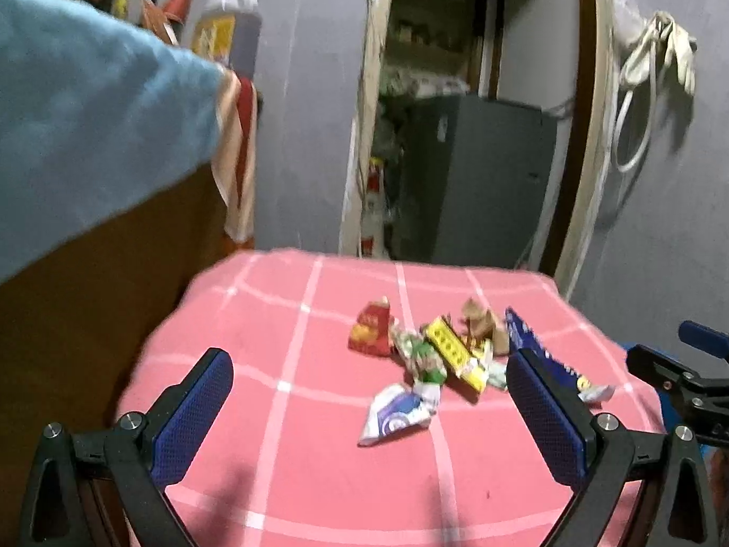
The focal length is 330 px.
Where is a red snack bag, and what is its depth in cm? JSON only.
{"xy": [369, 337], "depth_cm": 26.8}
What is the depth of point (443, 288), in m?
0.415
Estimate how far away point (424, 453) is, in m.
0.177
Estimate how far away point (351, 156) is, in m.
0.706
